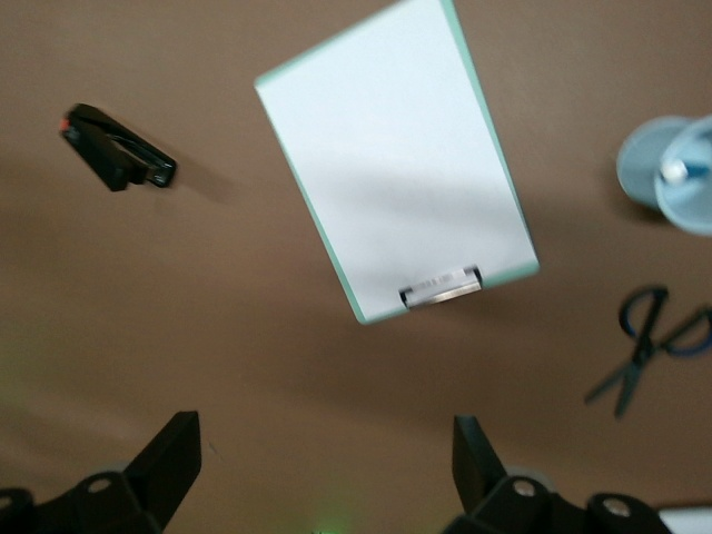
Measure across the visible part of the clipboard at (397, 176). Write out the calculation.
Real size ≈ 30.6 cm
Opposite edges: (349, 29), (438, 300)
Size in the image = √((438 - 349)² + (300 - 29)²) = 285 px
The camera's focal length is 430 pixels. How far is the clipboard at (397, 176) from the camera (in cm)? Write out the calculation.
Depth = focal length × real size / size in the image = 430 × 30.6 / 285 = 46.2 cm
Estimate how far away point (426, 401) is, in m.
0.553
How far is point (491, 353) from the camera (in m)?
0.514
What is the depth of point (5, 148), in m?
0.574
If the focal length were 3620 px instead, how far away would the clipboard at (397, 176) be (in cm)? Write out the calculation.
Depth = focal length × real size / size in the image = 3620 × 30.6 / 285 = 388.7 cm
